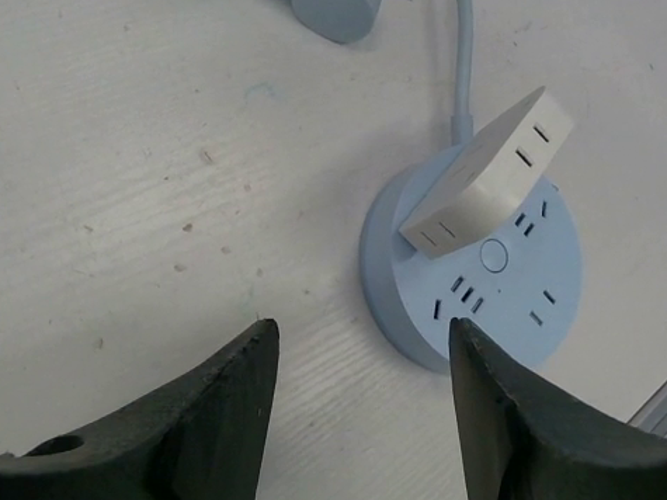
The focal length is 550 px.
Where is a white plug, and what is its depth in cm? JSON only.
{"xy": [487, 176], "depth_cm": 16.5}
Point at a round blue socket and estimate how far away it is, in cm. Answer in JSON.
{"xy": [499, 302], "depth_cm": 22.9}
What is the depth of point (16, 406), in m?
0.170
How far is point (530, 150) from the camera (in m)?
0.174
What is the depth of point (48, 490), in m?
0.047
